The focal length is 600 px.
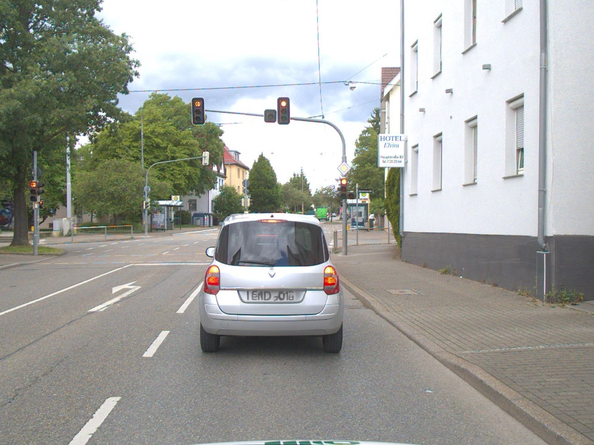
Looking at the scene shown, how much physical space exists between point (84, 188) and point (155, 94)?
25443 mm

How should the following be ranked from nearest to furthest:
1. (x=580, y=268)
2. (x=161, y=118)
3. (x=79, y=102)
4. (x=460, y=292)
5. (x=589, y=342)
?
(x=589, y=342)
(x=580, y=268)
(x=460, y=292)
(x=79, y=102)
(x=161, y=118)

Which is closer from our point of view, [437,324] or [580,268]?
[437,324]

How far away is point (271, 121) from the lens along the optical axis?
79.0 feet

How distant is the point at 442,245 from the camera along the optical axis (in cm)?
1568

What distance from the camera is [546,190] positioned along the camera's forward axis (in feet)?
33.3

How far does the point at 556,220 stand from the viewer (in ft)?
32.9

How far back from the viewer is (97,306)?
34.5 feet

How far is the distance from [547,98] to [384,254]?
13.6 m

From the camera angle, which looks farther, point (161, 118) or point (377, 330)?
point (161, 118)

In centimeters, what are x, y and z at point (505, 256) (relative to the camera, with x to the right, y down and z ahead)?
(414, 65, 1201)

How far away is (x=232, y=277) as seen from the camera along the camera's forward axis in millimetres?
6471

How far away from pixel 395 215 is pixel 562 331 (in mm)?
12828

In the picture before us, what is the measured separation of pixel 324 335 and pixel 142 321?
3.36 meters

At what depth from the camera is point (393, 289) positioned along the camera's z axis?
12.2 metres

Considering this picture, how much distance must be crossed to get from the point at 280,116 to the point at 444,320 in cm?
1651

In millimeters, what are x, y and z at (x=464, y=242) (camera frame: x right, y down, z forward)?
(3930, 452, 14201)

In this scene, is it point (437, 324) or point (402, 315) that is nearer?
point (437, 324)

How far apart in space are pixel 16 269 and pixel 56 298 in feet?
27.3

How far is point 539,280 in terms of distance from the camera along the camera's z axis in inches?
410

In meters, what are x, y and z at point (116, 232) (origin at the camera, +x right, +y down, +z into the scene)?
(-15.71, 0.81, 51.70)

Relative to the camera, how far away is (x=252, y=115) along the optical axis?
24.4 metres

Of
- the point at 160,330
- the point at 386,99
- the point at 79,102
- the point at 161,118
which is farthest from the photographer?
the point at 161,118
